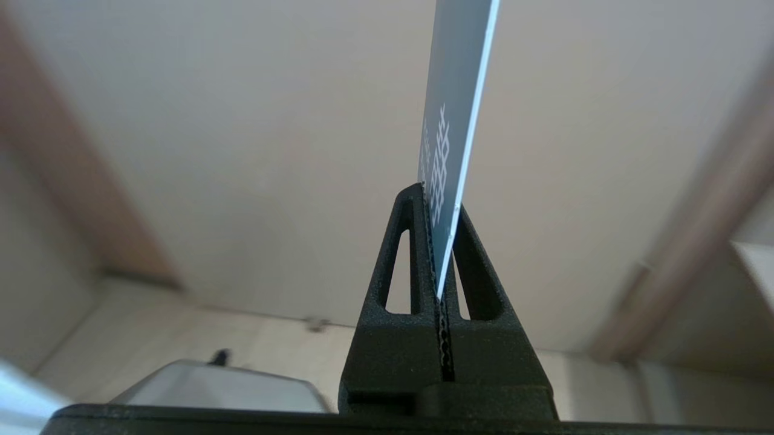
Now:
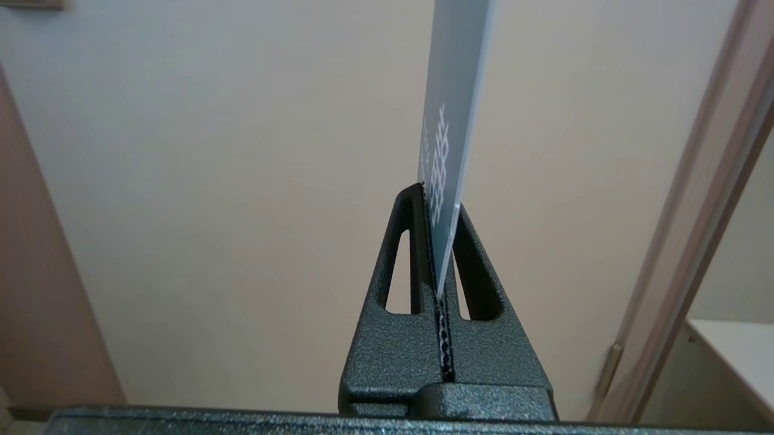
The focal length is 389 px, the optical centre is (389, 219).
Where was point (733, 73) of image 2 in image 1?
out of view
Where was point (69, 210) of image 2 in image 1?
[73, 116]
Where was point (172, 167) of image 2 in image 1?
[154, 68]
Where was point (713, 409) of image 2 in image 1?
[744, 330]
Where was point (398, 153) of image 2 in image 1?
[393, 45]
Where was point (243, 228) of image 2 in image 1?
[240, 133]
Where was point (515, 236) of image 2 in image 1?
[535, 143]
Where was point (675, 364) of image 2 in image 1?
[708, 286]
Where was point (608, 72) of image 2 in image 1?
out of view
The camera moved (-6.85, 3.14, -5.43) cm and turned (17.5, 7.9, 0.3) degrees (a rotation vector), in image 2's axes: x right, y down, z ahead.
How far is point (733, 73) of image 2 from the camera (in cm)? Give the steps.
Match in image 1: out of view, so can't triangulate
Depth ≈ 43.2 cm
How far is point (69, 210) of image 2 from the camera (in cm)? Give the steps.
Match in image 1: (73, 116)
Lens distortion: small
Corrected for the turn = (73, 116) rotated by (-17.5, -7.9, -0.3) degrees = (-14, 234)
Parallax in x = -14 − 69 = -83 px
Pixels from centre = -14 − 389 = -403 px
Depth = (focal length × move right − pixels from centre × move ahead) ÷ parallax = (389 × (-6.85) − (-403) × (-5.43)) ÷ (-83) = (-2664.65 − 2188.29) ÷ (-83) = -4852.94 ÷ (-83) = 58.5 cm
